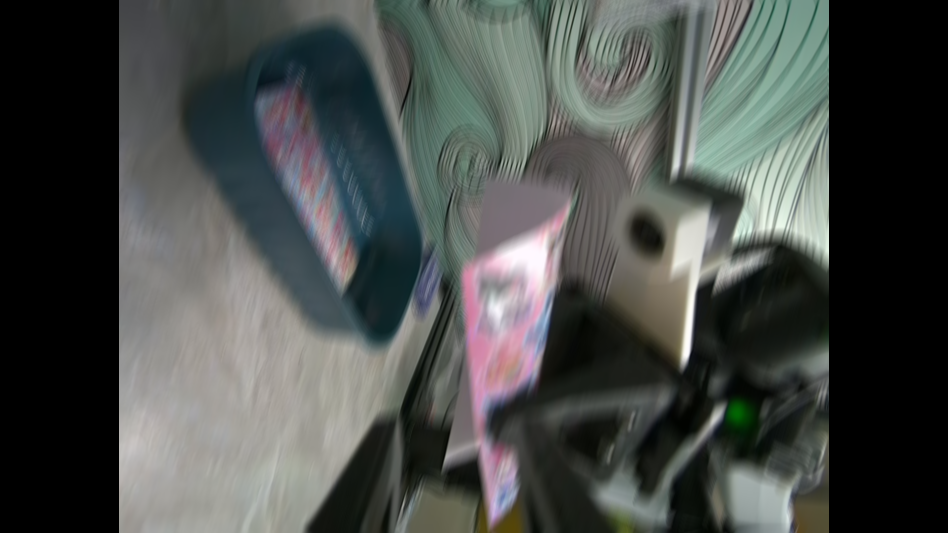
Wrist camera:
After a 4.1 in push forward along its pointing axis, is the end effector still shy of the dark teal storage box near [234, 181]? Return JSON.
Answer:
{"result": true}
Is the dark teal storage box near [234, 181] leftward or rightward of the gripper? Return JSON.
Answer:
{"result": "left"}
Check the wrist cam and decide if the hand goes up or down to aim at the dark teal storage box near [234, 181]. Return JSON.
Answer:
{"result": "up"}
